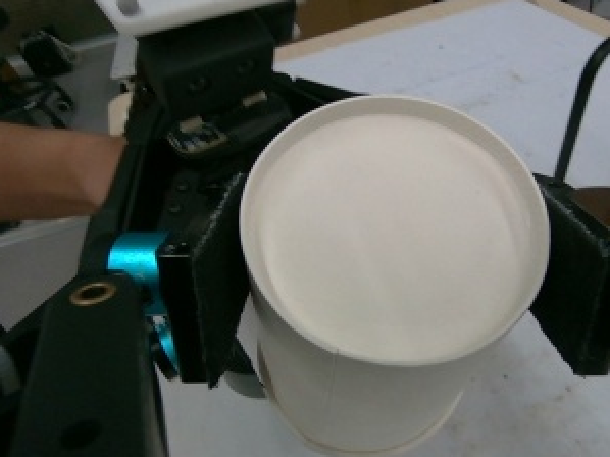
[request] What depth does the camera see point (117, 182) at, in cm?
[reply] 16.2
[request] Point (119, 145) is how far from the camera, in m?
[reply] 0.247
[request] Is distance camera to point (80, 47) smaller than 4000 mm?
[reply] yes
